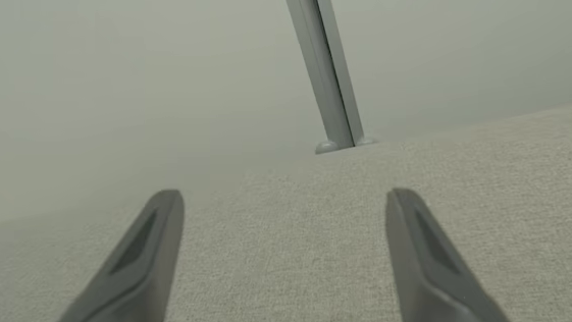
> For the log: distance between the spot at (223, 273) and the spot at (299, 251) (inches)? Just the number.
2.1
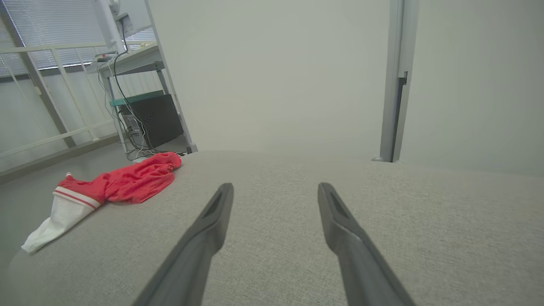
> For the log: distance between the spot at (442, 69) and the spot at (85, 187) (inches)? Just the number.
33.2
